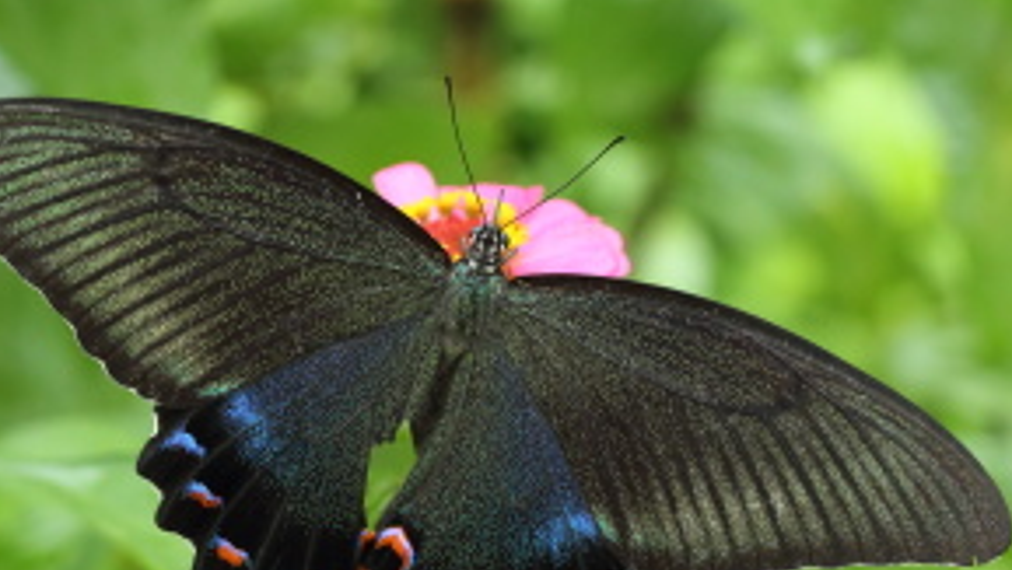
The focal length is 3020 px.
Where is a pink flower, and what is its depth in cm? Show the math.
Location: (516, 218)
Opposite edges: (376, 183), (632, 267)
Span in the image = √((632 - 376)² + (267 - 183)²) = 269 px
True span ≈ 2.6 cm
Distance from the camera = focal length × true span / span in the image = 3020 × 2.6 / 269 = 29.2 cm
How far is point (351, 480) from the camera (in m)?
0.27
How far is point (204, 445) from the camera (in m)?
0.27
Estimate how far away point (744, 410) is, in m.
0.27
